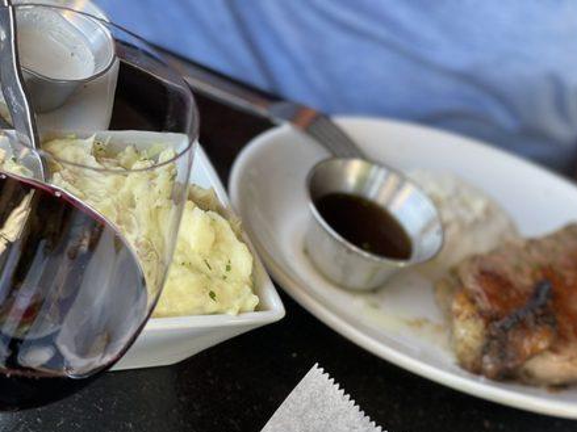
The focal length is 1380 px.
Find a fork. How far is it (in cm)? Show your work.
Location: (271, 107)
Edges: (168, 59), (366, 156)
Size in pixels = √((366 − 168)² + (156 − 59)²) = 220 px
Physical size ≈ 13.6 cm
Distance = focal length × physical size / size in pixels = 1380 × 13.6 / 220 = 85.3 cm
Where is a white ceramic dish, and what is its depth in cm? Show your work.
Location: (201, 326)
Edges: (172, 363), (228, 197)
Size in pixels = √((228 − 172)² + (363 − 197)²) = 175 px
Physical size ≈ 8.1 cm
Distance = focal length × physical size / size in pixels = 1380 × 8.1 / 175 = 63.9 cm
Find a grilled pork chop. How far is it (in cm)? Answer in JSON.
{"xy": [552, 310], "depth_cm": 76.7}
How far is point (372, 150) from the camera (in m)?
0.895
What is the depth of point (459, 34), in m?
0.939
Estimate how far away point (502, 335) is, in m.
0.750
